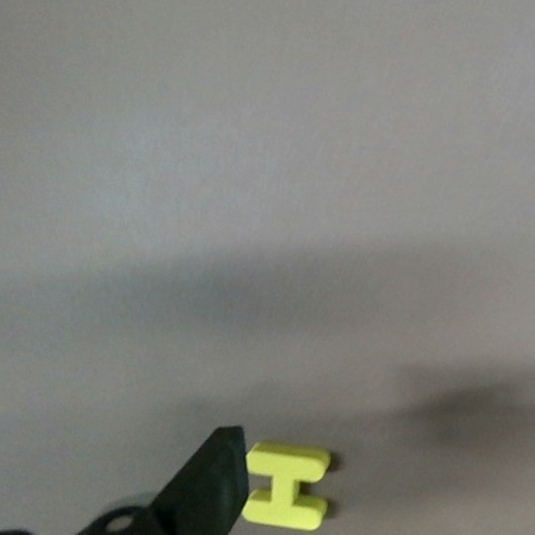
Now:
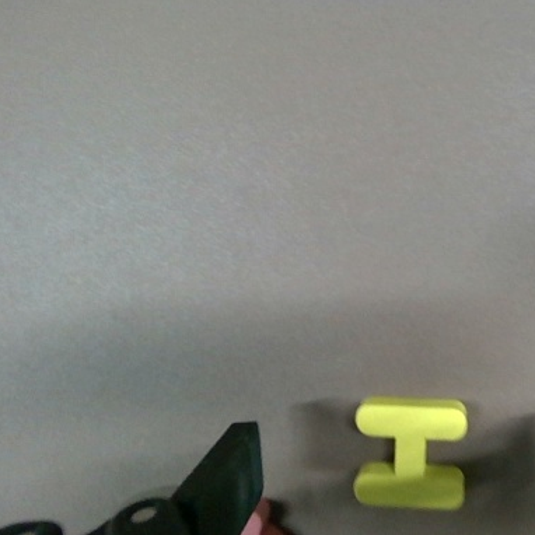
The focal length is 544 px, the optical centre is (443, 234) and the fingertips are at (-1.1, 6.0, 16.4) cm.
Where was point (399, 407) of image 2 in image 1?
[278, 454]
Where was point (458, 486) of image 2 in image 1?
[316, 515]
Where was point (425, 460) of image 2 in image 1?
[293, 493]
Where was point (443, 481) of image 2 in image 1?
[305, 509]
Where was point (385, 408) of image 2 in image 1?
[268, 454]
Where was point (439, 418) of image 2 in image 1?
[305, 465]
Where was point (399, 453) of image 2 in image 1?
[275, 487]
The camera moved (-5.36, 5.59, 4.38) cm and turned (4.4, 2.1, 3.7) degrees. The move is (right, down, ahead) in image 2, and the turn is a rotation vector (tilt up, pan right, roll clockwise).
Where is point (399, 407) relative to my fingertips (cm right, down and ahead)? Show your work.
Match in image 1: (278, 454)
Lens distortion: small
With the camera's turn undone = (278, 454) rotated by (-4.4, -2.1, -3.7) degrees = (266, 519)
Parallax in x = 266 - 399 = -133 px
Pixels from centre = 266 - 443 = -177 px
Depth = (focal length * move right - pixels from centre * move ahead) / parallax = (544 * (-5.36) - (-177) * 4.38) / (-133) = (-2915.84 - (-775.26)) / (-133) = -2140.58 / (-133) = 16.1 cm
Right of the camera = (x - centre x) * depth / focal length = (399 - 443) * 16.1 / 544 = -1.3 cm
Down from the camera = (y - centre y) * depth / focal length = (407 - 234) * 16.1 / 544 = 5.1 cm
From the fingertips = (right, down, depth) - fingertips = (-1.3, 5.1, 16.1) - (-1.1, 6.0, 16.4) = (-0.2, -0.9, -0.3) cm
If I closed now, would that point be between the fingertips? yes
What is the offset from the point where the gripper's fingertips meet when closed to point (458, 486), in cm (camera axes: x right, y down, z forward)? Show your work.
Match in image 1: (316, 515)
Lens distortion: small
With the camera's turn undone = (316, 515) rotated by (-4.4, -2.1, -3.7) degrees = (309, 582)
Parallax in x = 309 - 458 = -149 px
Pixels from centre = 309 - 443 = -134 px
Depth = (focal length * move right - pixels from centre * move ahead) / parallax = (544 * (-5.36) - (-134) * 4.38) / (-149) = (-2915.84 - (-586.92)) / (-149) = -2328.92 / (-149) = 15.6 cm
Right of the camera = (x - centre x) * depth / focal length = (458 - 443) * 15.6 / 544 = 0.4 cm
Down from the camera = (y - centre y) * depth / focal length = (486 - 234) * 15.6 / 544 = 7.2 cm
From the fingertips = (right, down, depth) - fingertips = (0.4, 7.2, 15.6) - (-1.1, 6.0, 16.4) = (1.5, 1.2, -0.8) cm
If I closed now, would that point be between the fingertips? maybe
